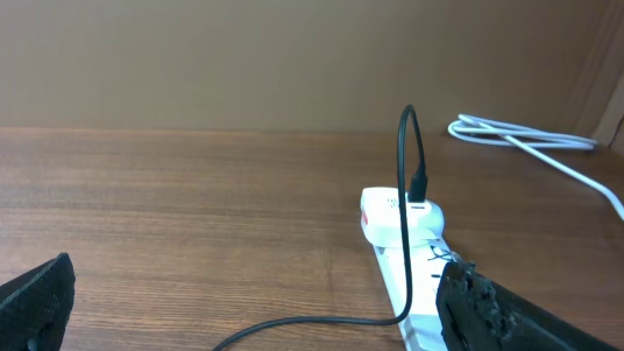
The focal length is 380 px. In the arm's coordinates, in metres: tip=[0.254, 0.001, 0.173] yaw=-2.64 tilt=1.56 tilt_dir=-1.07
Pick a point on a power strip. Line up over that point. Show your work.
Power strip: pixel (425, 280)
Spot straight below the gripper: below the image
Error right in the image ≈ 0.141 m
Error up in the image ≈ 0.162 m
Image right, in the arm's axes = (cos(yaw), sin(yaw)) = (cos(-2.64), sin(-2.64)) = (-0.877, -0.481)
Image up, in the arm's axes = (-sin(yaw), cos(yaw)) = (0.481, -0.877)
Move = error right * image right + error up * image up = 0.141 * (-0.877, -0.481) + 0.162 * (0.481, -0.877) = (-0.046, -0.210) m
Goal = tip + move = (0.254, 0.001) + (-0.046, -0.210) = (0.208, -0.209) m
Length of the move = sqrt((-0.046)^2 + (-0.210)^2) = 0.215 m
Already lined up (within 0.02 m)? 0.215 >= 0.02, so no
